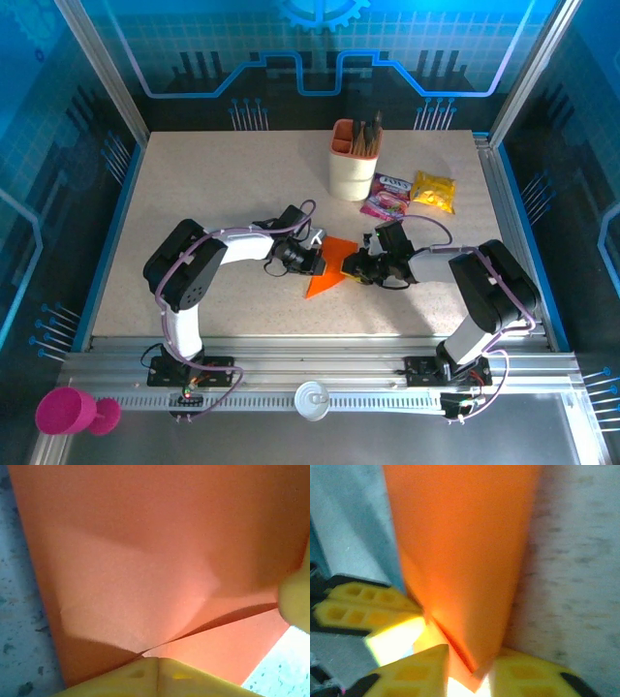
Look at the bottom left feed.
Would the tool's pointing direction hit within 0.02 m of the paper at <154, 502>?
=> No
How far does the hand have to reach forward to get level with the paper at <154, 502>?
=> 0.011 m
